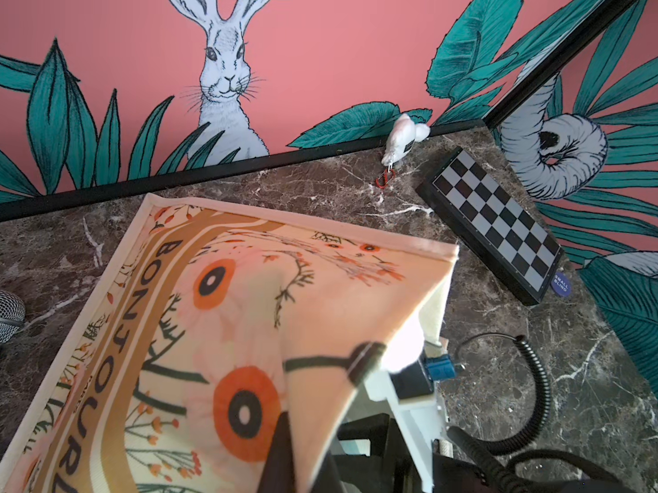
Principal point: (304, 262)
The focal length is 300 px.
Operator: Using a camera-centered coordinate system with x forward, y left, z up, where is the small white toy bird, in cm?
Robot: (52.8, -19.4, 20.6)
